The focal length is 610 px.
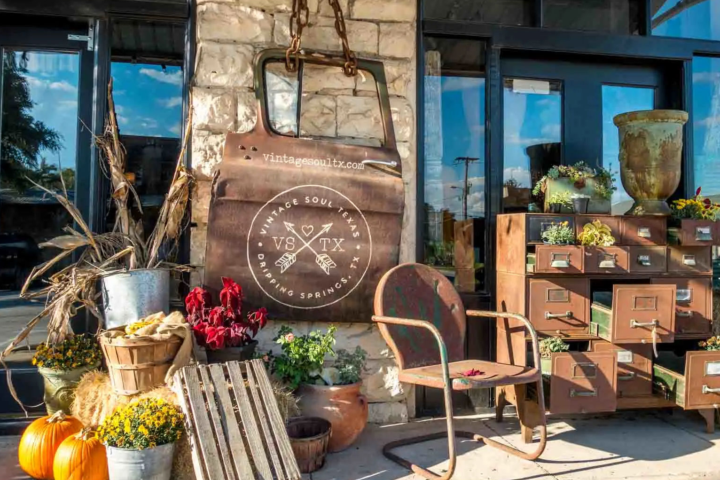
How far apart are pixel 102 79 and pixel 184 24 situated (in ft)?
1.96

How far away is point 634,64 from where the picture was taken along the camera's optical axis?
4379mm

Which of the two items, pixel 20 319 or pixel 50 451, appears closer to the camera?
pixel 50 451

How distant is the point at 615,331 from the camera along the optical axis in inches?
135

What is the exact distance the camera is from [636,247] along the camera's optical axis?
3.58m

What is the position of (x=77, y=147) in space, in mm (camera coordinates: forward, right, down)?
(3733, -1714, -562)

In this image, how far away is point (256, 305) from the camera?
3.55m

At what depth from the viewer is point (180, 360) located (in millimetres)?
2969

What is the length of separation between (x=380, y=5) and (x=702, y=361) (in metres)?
2.83

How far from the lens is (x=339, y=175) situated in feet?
11.8

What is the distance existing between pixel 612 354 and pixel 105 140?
3112 mm

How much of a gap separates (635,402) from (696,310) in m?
0.68

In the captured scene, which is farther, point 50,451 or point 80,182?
point 80,182

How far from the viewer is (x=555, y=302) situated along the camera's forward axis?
11.6 feet

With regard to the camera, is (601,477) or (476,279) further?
(476,279)

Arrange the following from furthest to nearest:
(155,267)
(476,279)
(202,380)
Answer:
1. (476,279)
2. (155,267)
3. (202,380)

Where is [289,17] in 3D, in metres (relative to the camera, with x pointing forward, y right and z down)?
(3.71, -0.43, -1.37)

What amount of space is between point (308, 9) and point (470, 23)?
1121 millimetres

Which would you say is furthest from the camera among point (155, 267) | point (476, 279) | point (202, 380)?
point (476, 279)

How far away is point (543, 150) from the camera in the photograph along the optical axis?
4252 millimetres

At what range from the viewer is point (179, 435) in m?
2.74

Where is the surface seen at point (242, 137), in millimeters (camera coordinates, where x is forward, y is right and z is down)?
(3493, -670, -587)

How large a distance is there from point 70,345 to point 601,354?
2.85 m
